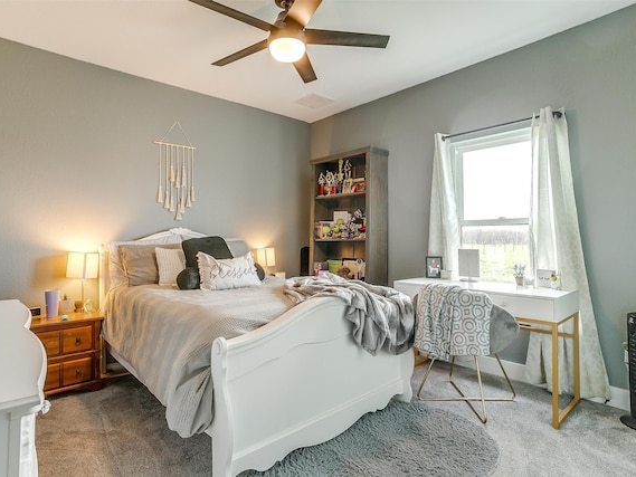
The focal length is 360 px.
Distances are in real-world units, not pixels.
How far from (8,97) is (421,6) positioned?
3.10m

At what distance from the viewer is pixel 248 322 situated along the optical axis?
5.56 ft

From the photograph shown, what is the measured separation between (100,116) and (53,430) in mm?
2475

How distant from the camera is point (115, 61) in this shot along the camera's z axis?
3.11m

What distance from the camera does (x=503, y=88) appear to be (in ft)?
9.79

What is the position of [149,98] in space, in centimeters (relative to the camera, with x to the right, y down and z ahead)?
(-161, -133, 345)

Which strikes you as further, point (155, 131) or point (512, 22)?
point (155, 131)

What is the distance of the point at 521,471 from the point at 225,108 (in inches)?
154

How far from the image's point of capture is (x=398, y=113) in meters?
3.76

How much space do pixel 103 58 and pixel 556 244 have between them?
387cm

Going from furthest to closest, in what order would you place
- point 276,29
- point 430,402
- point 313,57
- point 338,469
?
point 313,57, point 430,402, point 276,29, point 338,469

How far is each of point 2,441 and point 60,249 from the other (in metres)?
2.84

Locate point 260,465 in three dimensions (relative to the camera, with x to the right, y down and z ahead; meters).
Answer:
(-0.25, 1.00, 1.60)

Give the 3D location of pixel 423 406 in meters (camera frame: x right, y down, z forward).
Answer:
(0.69, 1.10, 2.38)

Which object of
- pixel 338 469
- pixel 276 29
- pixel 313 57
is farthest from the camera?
pixel 313 57

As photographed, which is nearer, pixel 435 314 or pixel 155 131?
pixel 435 314

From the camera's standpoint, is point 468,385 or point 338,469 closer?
point 338,469

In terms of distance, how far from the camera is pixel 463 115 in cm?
323

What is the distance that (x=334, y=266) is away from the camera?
4.17 meters

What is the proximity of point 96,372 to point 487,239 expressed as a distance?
329cm

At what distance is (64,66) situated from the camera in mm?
3016

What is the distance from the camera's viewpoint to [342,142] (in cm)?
436

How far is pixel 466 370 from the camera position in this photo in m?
3.07
